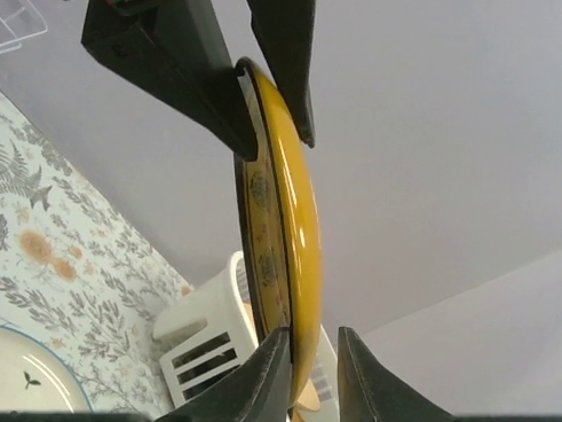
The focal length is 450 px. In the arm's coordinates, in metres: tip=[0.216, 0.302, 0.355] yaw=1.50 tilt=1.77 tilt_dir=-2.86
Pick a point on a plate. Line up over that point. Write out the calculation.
Plate: at (5, 370)
Where the gripper would land: (313, 335)
Error right in the image ~ 0.005 m, ignoring height (the point only appears left of the landing spot because of the viewpoint)
Error up in the image ~ 0.185 m, ignoring height (the point only appears below the landing spot because of the viewpoint)
Image right, in the arm's axes = (cos(yaw), sin(yaw)) = (cos(1.50), sin(1.50)) = (0.071, 0.997)
Image up, in the arm's axes = (-sin(yaw), cos(yaw)) = (-0.997, 0.071)
Move = error right * image right + error up * image up = 0.005 * (0.071, 0.997) + 0.185 * (-0.997, 0.071) = (-0.184, 0.018) m
Goal = tip + move = (0.216, 0.302) + (-0.184, 0.018) = (0.032, 0.320) m
Distance to move = sqrt((-0.184)**2 + 0.018**2) = 0.185 m
Lined up already (within 0.02 m)? 0.185 >= 0.02, so no
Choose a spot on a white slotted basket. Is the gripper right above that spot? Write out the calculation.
White slotted basket: at (208, 329)
Where the gripper would land: (313, 335)
Error right in the image ~ 0.134 m, ignoring height (the point only appears left of the landing spot because of the viewpoint)
Error up in the image ~ 0.357 m
Image right, in the arm's axes = (cos(yaw), sin(yaw)) = (cos(1.50), sin(1.50)) = (0.071, 0.997)
Image up, in the arm's axes = (-sin(yaw), cos(yaw)) = (-0.997, 0.071)
Move = error right * image right + error up * image up = 0.134 * (0.071, 0.997) + 0.357 * (-0.997, 0.071) = (-0.346, 0.159) m
Goal = tip + move = (0.216, 0.302) + (-0.346, 0.159) = (-0.130, 0.461) m
Distance to move = sqrt((-0.346)**2 + 0.159**2) = 0.381 m
Lined up (within 0.02 m)? 0.381 >= 0.02, so no
